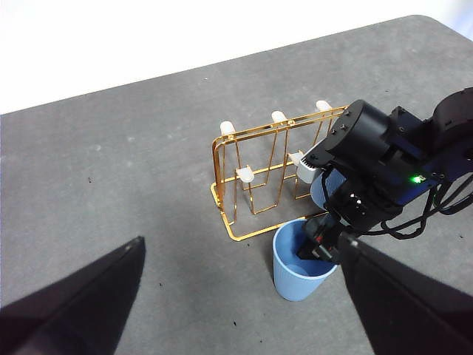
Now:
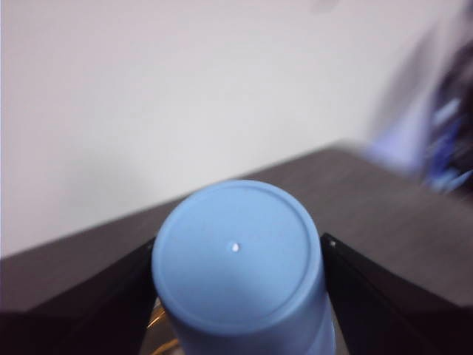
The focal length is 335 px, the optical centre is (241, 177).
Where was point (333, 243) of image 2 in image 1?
on the gripper
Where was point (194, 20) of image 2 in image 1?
out of view
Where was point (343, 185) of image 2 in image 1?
[421, 58]
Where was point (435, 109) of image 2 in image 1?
out of view
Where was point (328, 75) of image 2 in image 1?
out of view
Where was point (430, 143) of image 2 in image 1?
out of view
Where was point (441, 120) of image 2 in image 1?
out of view
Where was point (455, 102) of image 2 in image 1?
out of view
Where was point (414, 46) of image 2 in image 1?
out of view
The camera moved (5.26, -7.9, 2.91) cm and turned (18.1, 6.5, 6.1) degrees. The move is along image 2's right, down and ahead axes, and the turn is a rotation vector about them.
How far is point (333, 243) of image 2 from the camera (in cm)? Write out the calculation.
In image 1: it moves with the camera, so can't triangulate
Estimated depth ≈ 12.0 cm
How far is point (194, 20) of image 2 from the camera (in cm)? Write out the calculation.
In image 1: out of view, so can't triangulate
Estimated depth ≈ 70.6 cm
